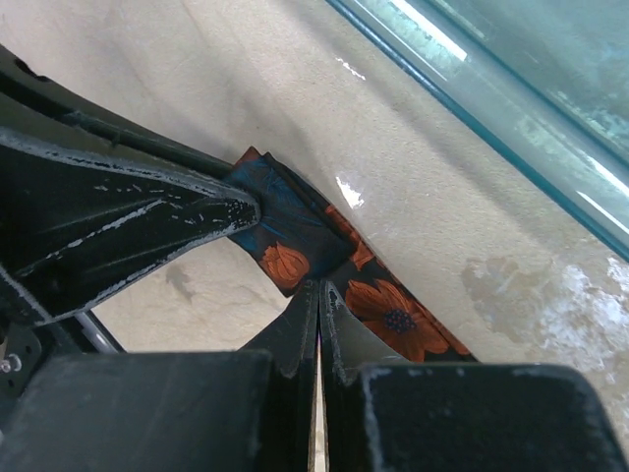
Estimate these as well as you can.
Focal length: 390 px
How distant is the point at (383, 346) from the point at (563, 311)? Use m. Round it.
0.10 m
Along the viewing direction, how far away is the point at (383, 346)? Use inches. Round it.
3 in
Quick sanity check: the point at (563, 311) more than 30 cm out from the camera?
nope
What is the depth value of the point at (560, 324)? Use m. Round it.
0.15 m
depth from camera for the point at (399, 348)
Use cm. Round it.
16 cm
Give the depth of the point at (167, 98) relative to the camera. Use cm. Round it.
20 cm
